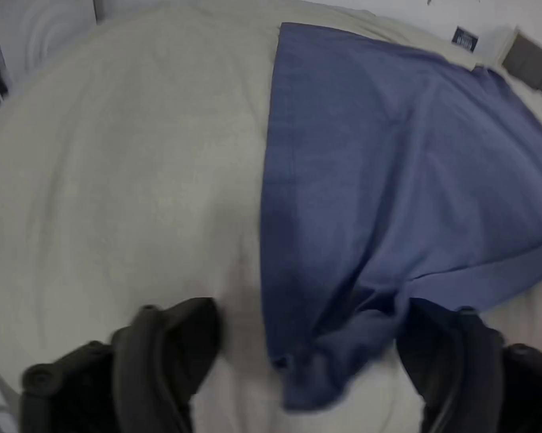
[request] How much distance separates the camera from point (227, 17)? Report lengths in m.
[reply] 0.261 metres
[request] What's the range from the camera to point (342, 129)? Report lengths in m.
[reply] 0.169 metres
[request] How far is point (192, 306) from me, looking through this camera? Report lengths in m.
[reply] 0.092 metres
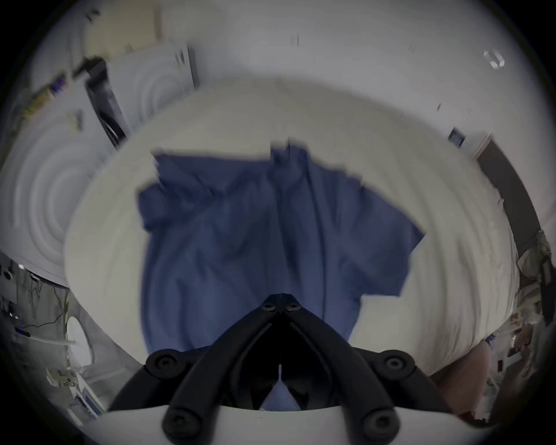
[request] How much distance separates the camera from point (329, 331)? Report lengths in m.
[reply] 0.064 metres
[request] What's the range from the camera to point (154, 194)? Report lengths in m.
[reply] 0.216 metres
[request] How far is point (414, 304) from me, looking through this camera? Report lengths in m.
[reply] 0.180 metres
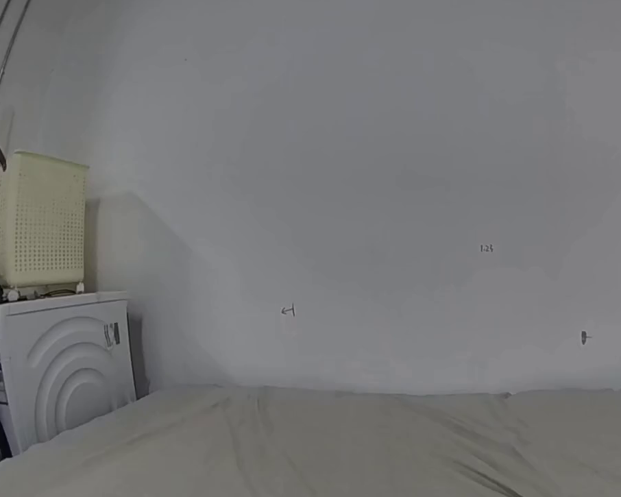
[request] How much distance separates the camera from point (200, 274)? Report lengths in m.
[reply] 1.401 metres
[request] What's the range from the camera to point (538, 243)? Report lengths in m.
[reply] 1.083 metres
[request] How far is point (580, 173) from me, looking through this camera? Report lengths in m.
[reply] 1.063 metres
